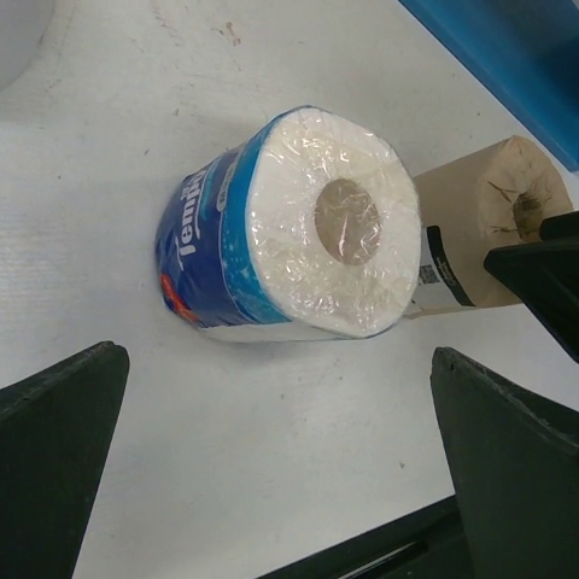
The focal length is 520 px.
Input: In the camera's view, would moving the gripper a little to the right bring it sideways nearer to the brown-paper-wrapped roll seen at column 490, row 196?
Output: yes
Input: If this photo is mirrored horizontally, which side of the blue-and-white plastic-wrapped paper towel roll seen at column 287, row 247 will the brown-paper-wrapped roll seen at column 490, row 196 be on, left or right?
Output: left
